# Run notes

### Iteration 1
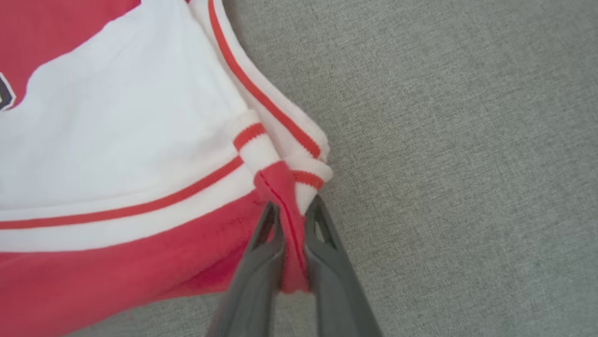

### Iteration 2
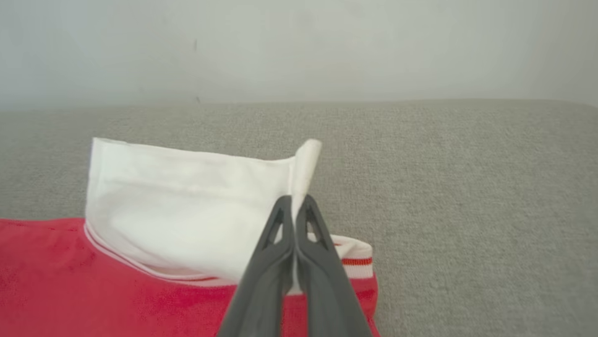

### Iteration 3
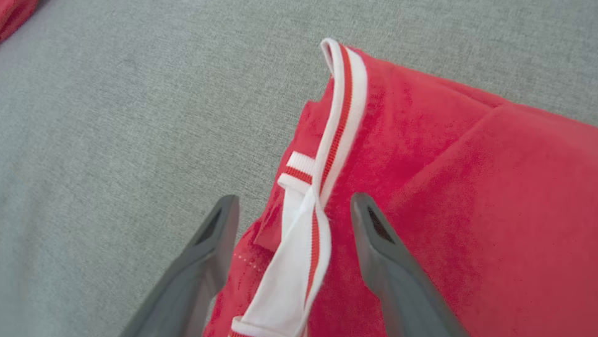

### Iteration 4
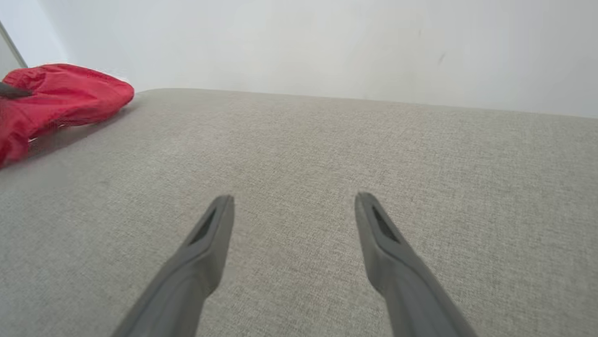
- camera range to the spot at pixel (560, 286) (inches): 5.1
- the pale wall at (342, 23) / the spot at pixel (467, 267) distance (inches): 18.3
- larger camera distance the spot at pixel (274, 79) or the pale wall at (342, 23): spot at pixel (274, 79)
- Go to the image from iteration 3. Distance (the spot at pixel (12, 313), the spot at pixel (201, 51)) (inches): 8.9
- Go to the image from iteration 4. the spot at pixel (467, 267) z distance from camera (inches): 5.7
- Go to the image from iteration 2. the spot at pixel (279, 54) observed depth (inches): 17.7
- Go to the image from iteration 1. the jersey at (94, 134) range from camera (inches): 5.9
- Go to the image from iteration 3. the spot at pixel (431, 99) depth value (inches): 5.0
